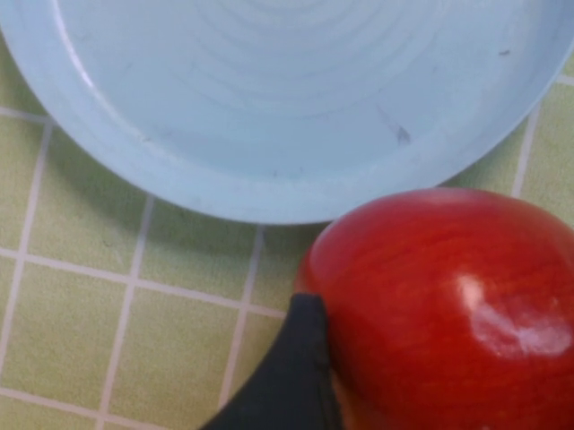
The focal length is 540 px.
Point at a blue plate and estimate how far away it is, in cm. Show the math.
Position in the image: (296, 90)
Opposite edges: (48, 112), (528, 112)
Apparent span = 528 − 48 = 480 px
Actual span ≈ 14.9 cm
Depth = focal length × actual span ÷ apparent span = 540 × 14.9 ÷ 480 = 16.8 cm
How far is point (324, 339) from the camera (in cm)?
9.1
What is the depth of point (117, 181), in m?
0.189
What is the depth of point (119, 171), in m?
0.174
